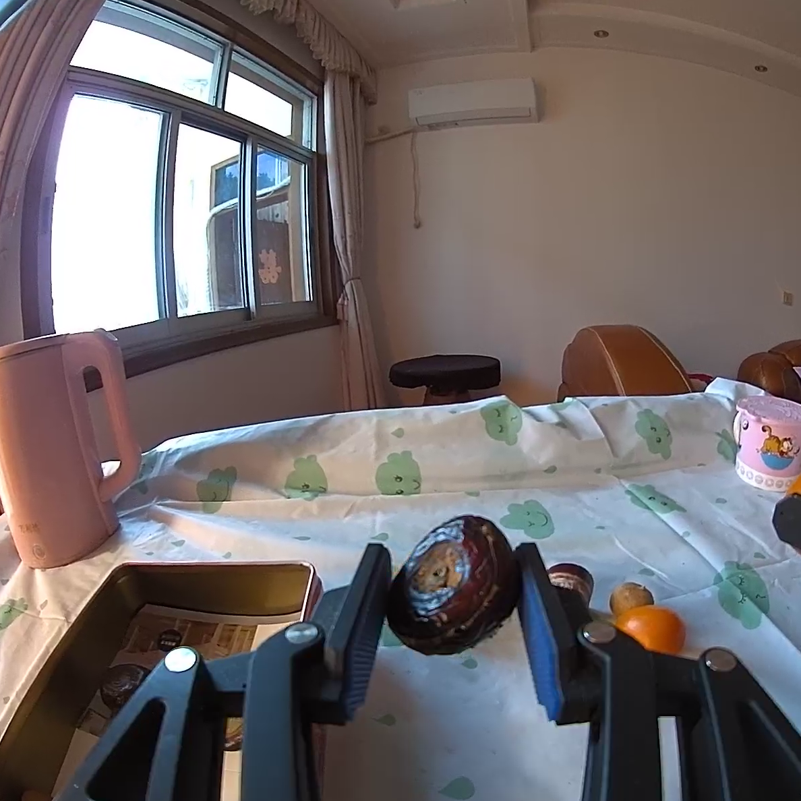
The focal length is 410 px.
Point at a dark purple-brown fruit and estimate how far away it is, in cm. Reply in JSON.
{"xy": [452, 591], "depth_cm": 9.9}
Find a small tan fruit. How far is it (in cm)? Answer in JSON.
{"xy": [631, 598], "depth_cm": 21.0}
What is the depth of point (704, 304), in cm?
211.3
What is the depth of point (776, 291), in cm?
194.6
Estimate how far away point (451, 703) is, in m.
0.175
